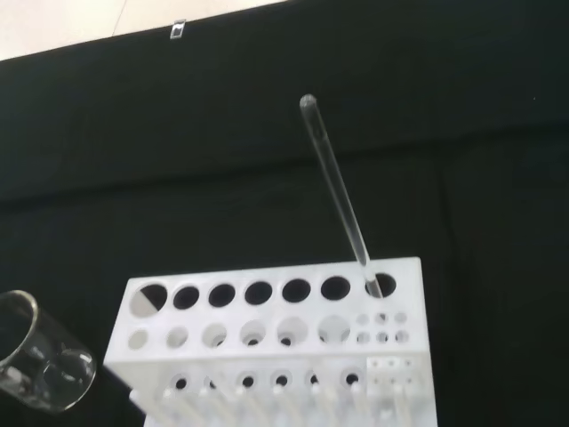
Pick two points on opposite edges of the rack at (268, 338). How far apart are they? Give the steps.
Physical span ≈ 22.7 cm
Opposite edges: (105, 364), (428, 341)
Span in pixels = √((428 − 105)² + (364 − 341)²) = 324 px
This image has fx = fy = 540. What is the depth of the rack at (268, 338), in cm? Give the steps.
Depth = focal length × physical span ÷ span in pixels = 540 × 22.7 ÷ 324 = 37.8 cm
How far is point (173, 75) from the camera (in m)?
0.77
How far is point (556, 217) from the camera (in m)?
0.48
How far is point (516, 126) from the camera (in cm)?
55.5
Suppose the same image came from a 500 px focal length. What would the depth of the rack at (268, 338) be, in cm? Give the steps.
Depth = focal length × physical span ÷ span in pixels = 500 × 22.7 ÷ 324 = 35.0 cm
